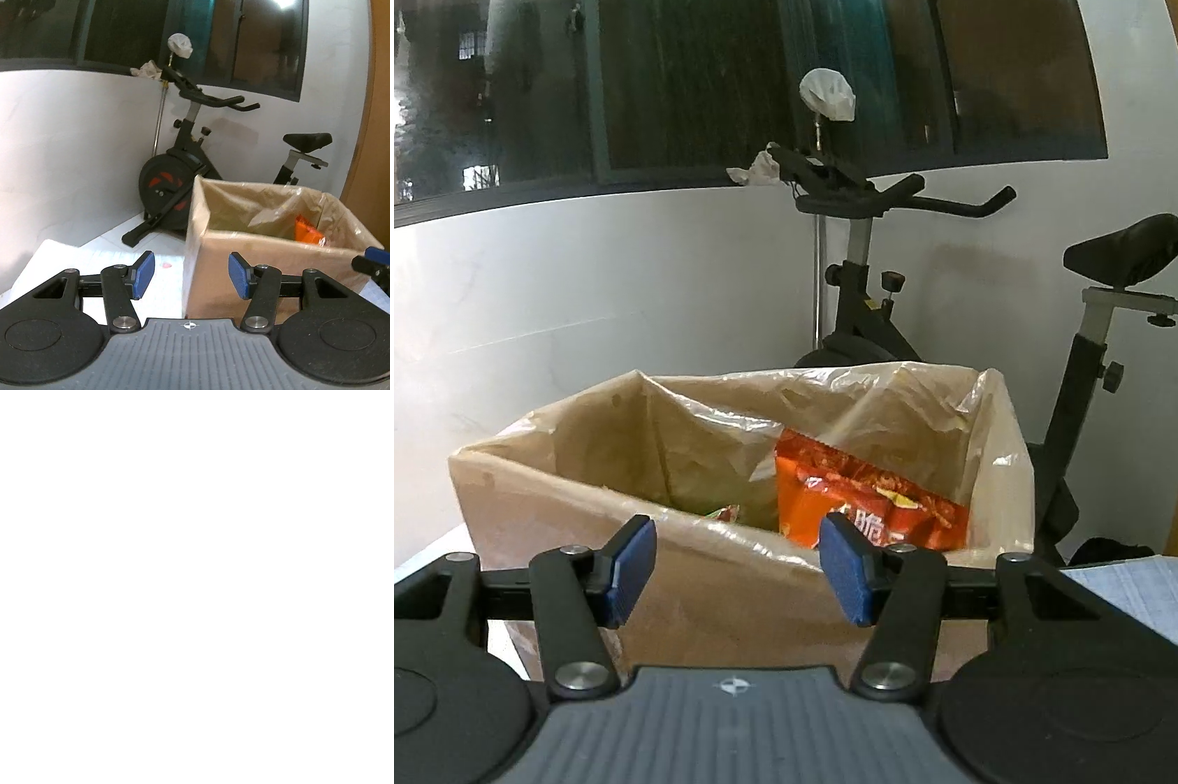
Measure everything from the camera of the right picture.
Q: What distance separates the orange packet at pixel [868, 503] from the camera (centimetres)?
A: 26.5 centimetres.
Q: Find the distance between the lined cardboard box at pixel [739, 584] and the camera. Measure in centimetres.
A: About 18.2 centimetres.
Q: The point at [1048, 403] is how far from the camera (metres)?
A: It's roughly 1.142 metres from the lens.
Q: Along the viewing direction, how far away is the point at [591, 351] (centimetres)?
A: About 120.4 centimetres.
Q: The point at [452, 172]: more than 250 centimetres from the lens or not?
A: no
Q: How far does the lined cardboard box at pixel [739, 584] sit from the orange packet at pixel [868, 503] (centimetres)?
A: Looks like 10.3 centimetres.
